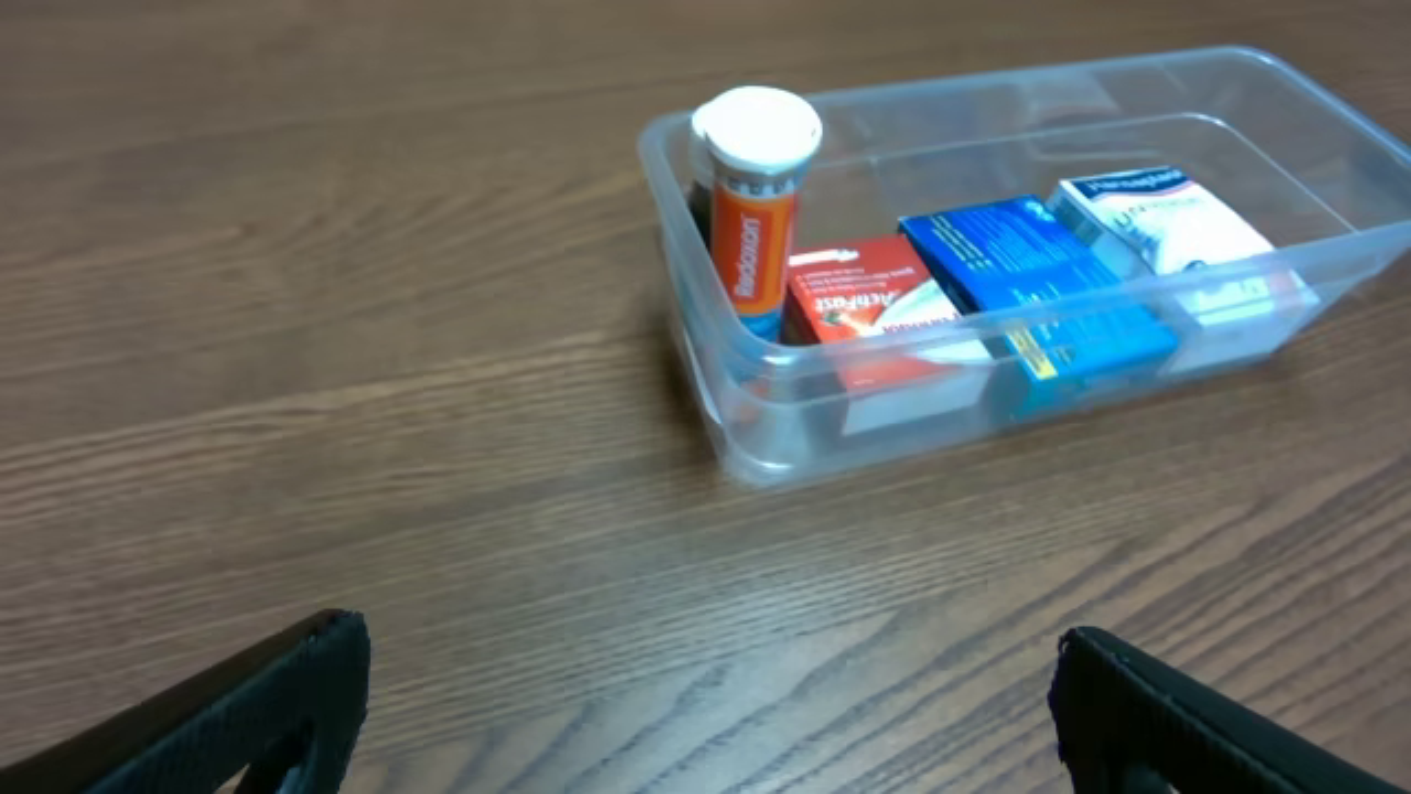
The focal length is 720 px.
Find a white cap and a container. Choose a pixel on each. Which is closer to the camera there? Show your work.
White cap: at (761, 124), depth ≈ 20.8 cm
Container: at (953, 142), depth ≈ 33.1 cm
Depths: 20.8 < 33.1
Closer: white cap
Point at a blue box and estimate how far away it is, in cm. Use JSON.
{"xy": [1002, 254], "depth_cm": 34.1}
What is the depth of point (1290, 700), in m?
0.262
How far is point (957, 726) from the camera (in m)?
0.249
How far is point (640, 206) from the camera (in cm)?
40.2
